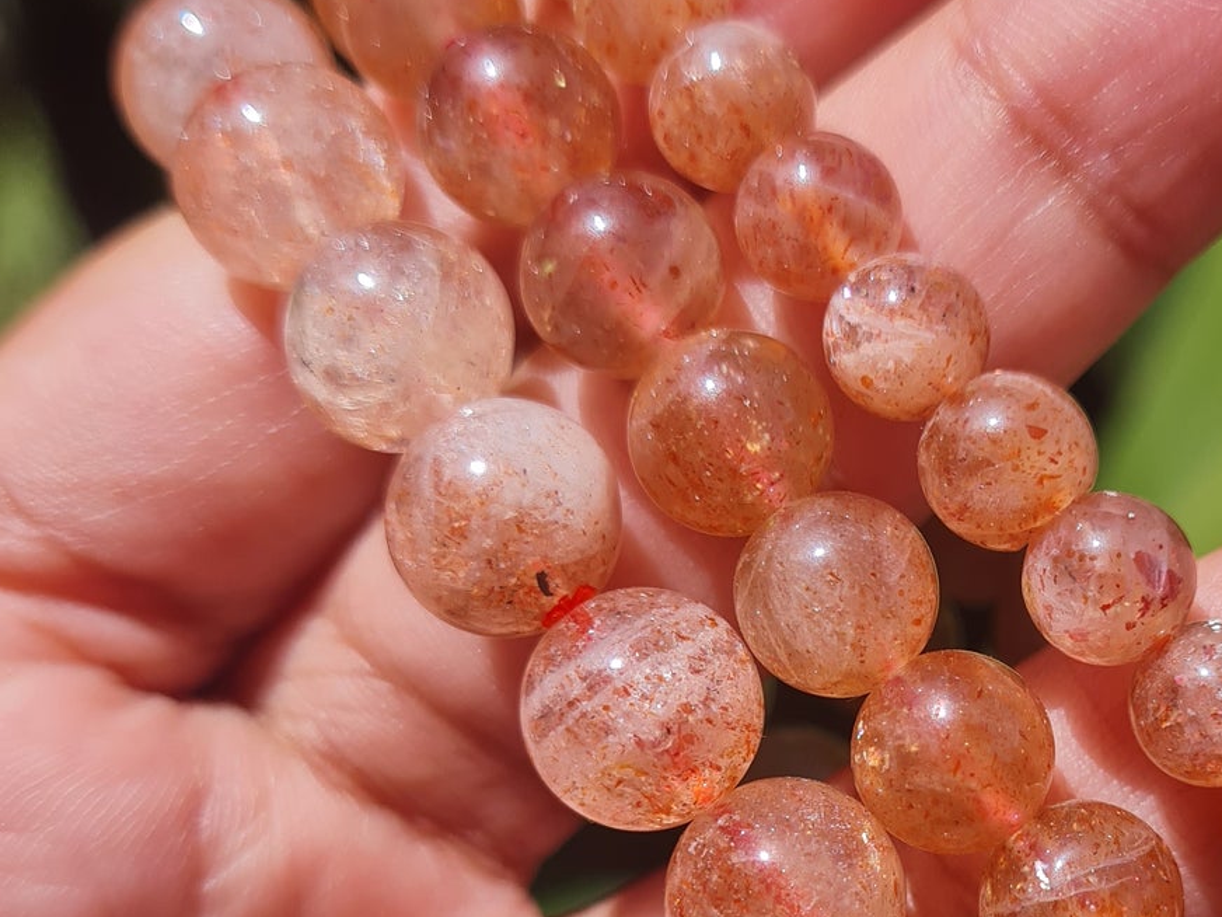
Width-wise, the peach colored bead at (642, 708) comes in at 1.2 cm.
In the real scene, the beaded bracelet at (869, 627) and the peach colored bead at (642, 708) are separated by 1.2 cm, point to point.
